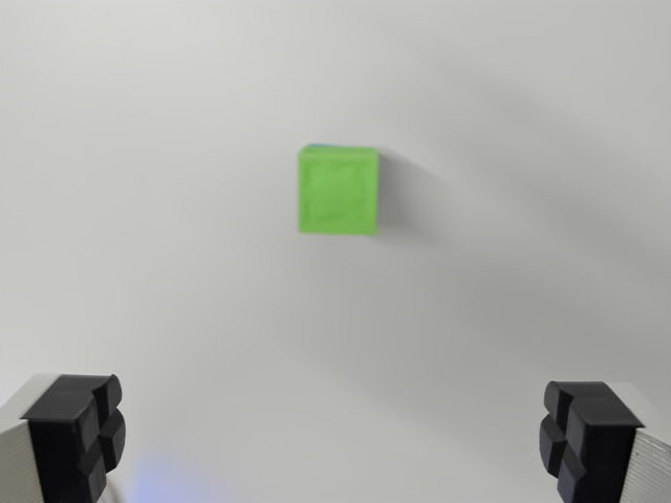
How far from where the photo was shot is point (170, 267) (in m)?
0.478

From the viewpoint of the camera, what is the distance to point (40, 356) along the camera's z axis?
50.1 centimetres

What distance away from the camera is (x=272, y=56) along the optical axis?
0.430 meters

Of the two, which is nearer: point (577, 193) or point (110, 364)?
point (577, 193)

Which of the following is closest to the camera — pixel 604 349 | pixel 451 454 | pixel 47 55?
pixel 47 55

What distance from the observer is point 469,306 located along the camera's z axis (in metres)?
0.487

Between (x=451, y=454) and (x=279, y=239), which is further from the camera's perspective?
(x=451, y=454)

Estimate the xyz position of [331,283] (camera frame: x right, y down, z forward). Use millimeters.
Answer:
(-11, 27, 482)

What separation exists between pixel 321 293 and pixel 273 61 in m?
0.203

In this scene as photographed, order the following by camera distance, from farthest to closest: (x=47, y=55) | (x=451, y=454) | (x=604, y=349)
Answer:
(x=451, y=454), (x=604, y=349), (x=47, y=55)

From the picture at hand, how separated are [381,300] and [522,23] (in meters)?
0.257

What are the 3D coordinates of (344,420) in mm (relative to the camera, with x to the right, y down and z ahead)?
(0, 164, 521)

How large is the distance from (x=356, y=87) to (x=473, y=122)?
10.1 centimetres

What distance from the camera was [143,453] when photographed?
0.531 metres

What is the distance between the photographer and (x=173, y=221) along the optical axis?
46.7 cm

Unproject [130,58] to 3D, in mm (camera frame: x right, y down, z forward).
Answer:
(-172, -157, 431)

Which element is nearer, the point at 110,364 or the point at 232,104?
the point at 232,104

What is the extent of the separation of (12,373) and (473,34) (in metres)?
0.513

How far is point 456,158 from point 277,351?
0.240 meters

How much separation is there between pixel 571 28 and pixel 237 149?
0.286m

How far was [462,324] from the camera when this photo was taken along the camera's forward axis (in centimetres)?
49.2

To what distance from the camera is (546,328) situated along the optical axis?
49.3cm

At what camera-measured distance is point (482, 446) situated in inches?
20.81
